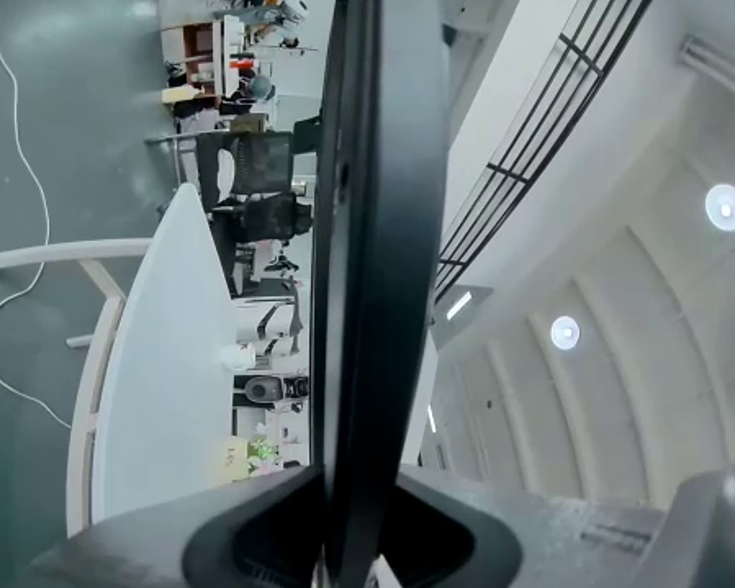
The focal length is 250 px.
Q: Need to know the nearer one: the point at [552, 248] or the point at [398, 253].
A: the point at [398, 253]
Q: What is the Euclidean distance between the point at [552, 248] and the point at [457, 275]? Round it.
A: ~1.6 meters
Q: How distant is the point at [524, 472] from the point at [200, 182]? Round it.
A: ~6.8 meters
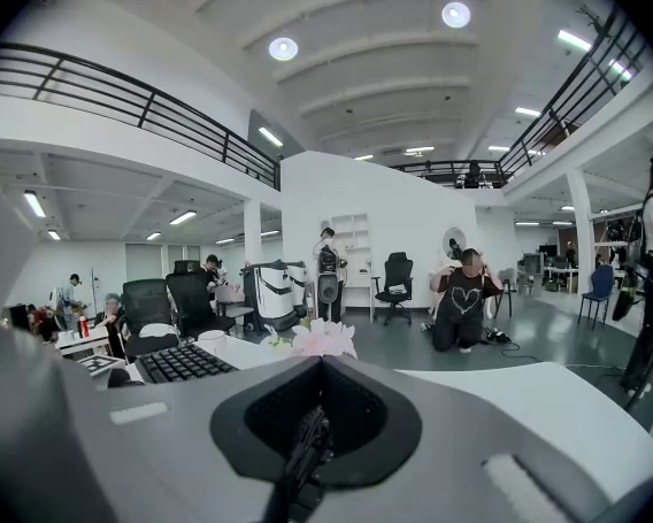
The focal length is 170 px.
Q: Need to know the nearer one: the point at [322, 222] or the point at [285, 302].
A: the point at [285, 302]
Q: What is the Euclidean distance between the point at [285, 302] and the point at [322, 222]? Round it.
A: ~1.6 meters
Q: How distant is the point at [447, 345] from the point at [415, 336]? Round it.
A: ~0.5 meters
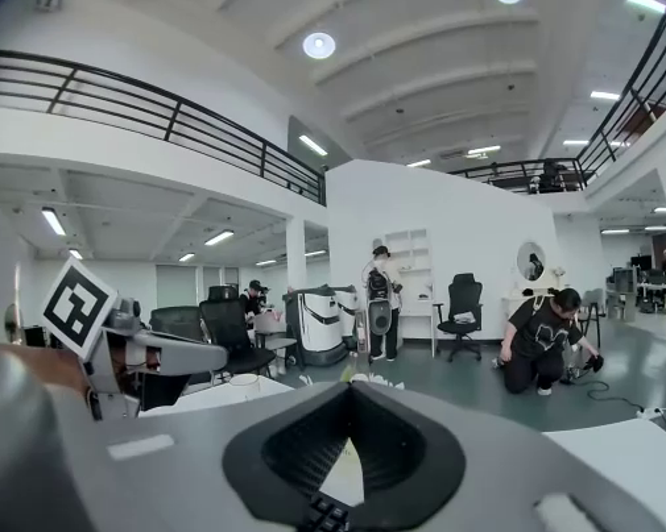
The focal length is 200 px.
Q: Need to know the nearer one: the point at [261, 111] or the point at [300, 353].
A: the point at [300, 353]
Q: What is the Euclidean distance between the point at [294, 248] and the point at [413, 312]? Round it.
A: ~2.1 meters
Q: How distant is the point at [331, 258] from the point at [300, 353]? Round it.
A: ~1.9 meters
